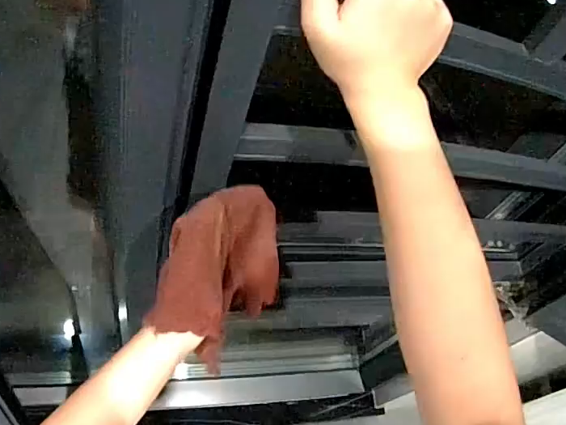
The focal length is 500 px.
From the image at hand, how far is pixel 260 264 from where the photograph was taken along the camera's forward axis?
417mm

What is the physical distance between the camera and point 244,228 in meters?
0.394

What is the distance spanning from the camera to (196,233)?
32.8 centimetres

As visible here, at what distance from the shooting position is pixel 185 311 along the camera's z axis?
0.319 m

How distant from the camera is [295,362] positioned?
3.862 ft

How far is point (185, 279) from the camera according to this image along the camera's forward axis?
32.0 cm

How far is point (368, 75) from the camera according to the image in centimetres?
28.1
